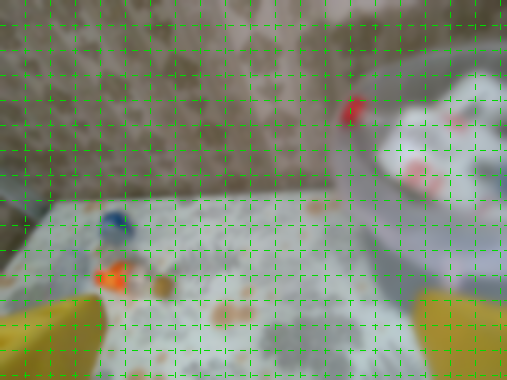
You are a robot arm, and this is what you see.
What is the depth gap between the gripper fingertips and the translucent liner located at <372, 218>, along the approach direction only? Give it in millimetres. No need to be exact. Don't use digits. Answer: one hundred sixty-five millimetres
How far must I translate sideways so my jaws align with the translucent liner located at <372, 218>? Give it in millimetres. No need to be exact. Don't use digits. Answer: right: one hundred three millimetres
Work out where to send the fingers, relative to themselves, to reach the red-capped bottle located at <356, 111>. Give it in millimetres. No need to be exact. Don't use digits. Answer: right: one hundred three millimetres, up: twelve millimetres, forward: two hundred forty-six millimetres
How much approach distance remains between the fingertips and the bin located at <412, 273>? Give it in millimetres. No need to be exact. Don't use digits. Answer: two hundred two millimetres
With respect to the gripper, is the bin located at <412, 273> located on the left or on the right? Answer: right
